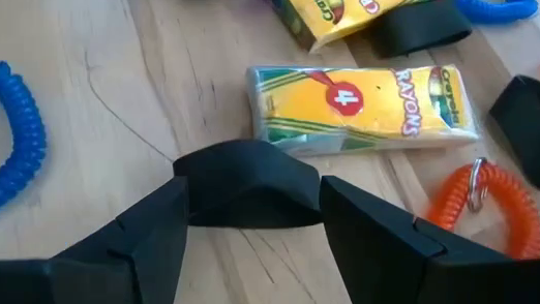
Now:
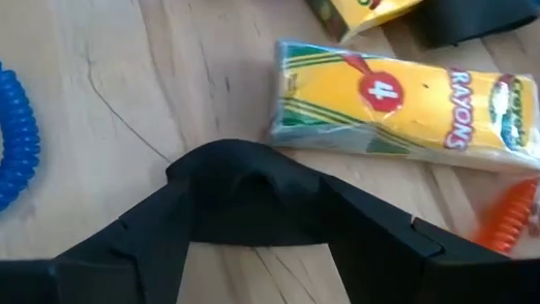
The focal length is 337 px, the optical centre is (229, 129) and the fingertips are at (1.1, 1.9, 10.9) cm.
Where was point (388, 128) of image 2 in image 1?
[356, 128]
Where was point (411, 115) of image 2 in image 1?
[372, 114]
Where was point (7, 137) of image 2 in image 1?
[16, 132]
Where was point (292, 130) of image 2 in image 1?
[278, 144]
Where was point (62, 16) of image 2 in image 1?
[64, 29]
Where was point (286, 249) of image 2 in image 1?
[269, 230]
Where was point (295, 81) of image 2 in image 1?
[272, 101]
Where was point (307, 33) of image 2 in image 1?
[281, 45]
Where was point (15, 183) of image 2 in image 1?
[24, 173]
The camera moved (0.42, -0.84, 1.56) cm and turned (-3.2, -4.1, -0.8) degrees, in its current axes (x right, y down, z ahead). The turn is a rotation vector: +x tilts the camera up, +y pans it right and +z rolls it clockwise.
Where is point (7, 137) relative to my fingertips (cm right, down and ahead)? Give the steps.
Same point in image 1: (16, 132)
Lens distortion: small
Corrected for the turn = (16, 132) rotated by (3.2, 4.1, 0.8) degrees = (48, 111)
Disparity in x = 48 − 7 = 41 px
Pixels from centre = 48 − 229 = -181 px
Depth = (focal length × move right − pixels from centre × move ahead) ÷ disparity = (337 × 0.42 − (-181) × 1.56) ÷ 41 = (141.54 − (-282.36)) ÷ 41 = 423.9 ÷ 41 = 10.3 cm
Right of the camera = (x − centre x) × depth ÷ focal length = (7 − 229) × 10.3 ÷ 337 = -6.8 cm
Down from the camera = (y − centre y) × depth ÷ focal length = (137 − 129) × 10.3 ÷ 337 = 0.2 cm
Offset = (right, down, depth) − fingertips = (-6.8, 0.2, 10.3) − (1.1, 1.9, 10.9) = (-7.9, -1.7, -0.6) cm
Would the fingertips close on that exact spot? no
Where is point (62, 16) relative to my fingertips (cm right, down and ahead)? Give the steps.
Same point in image 1: (64, 29)
Lens distortion: small
Corrected for the turn = (64, 29) rotated by (3.2, 4.1, 0.8) degrees = (92, 10)
Disparity in x = 92 − 62 = 30 px
Pixels from centre = 92 − 229 = -137 px
Depth = (focal length × move right − pixels from centre × move ahead) ÷ disparity = (337 × 0.42 − (-137) × 1.56) ÷ 30 = (141.54 − (-213.72)) ÷ 30 = 355.26 ÷ 30 = 11.8 cm
Right of the camera = (x − centre x) × depth ÷ focal length = (62 − 229) × 11.8 ÷ 337 = -5.8 cm
Down from the camera = (y − centre y) × depth ÷ focal length = (16 − 129) × 11.8 ÷ 337 = -4.0 cm
Offset = (right, down, depth) − fingertips = (-5.8, -4.0, 11.8) − (1.1, 1.9, 10.9) = (-6.9, -5.9, 0.9) cm
Would the fingertips close on that exact spot? no
